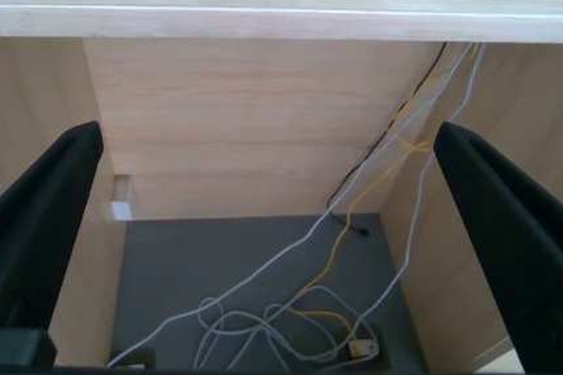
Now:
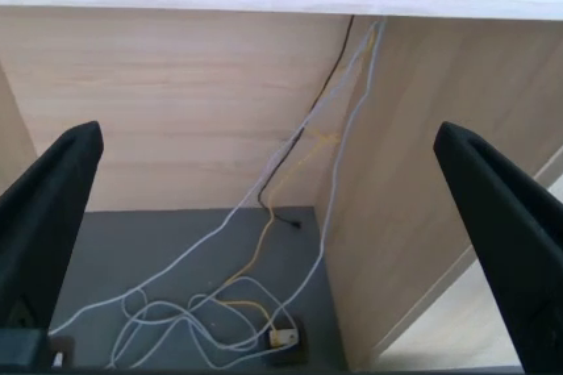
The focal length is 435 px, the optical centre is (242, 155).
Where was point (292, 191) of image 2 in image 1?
[360, 197]
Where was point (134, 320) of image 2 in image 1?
[212, 330]
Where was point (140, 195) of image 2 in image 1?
[208, 204]
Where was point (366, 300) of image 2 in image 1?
[460, 311]
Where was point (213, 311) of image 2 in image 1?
[290, 321]
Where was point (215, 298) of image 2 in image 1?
[290, 307]
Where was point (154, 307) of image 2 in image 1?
[230, 317]
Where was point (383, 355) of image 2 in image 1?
[484, 368]
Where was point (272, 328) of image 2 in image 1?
[354, 339]
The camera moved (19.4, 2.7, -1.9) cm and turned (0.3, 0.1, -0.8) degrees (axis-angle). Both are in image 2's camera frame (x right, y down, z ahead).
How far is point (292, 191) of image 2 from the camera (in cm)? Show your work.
In image 1: (360, 197)
Lens distortion: small
With the camera's turn undone = (360, 197) rotated by (-0.3, -0.1, 0.8) degrees = (359, 201)
Parallax in x = 359 − 292 = 67 px
Pixels from centre = 359 − 242 = 117 px
Depth = (focal length × move right − pixels from centre × move ahead) / parallax = (435 × 19.4 − 117 × (-1.9)) / 67 = (8439 − (-222.3)) / 67 = 8661.3 / 67 = 129.3 cm
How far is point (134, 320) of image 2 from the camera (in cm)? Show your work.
In image 1: (212, 330)
Lens distortion: small
With the camera's turn undone = (212, 330) rotated by (-0.3, -0.1, 0.8) degrees = (209, 332)
Parallax in x = 209 − 134 = 75 px
Pixels from centre = 209 − 242 = -33 px
Depth = (focal length × move right − pixels from centre × move ahead) / parallax = (435 × 19.4 − (-33) × (-1.9)) / 75 = (8439 − 62.7) / 75 = 8376.3 / 75 = 111.7 cm
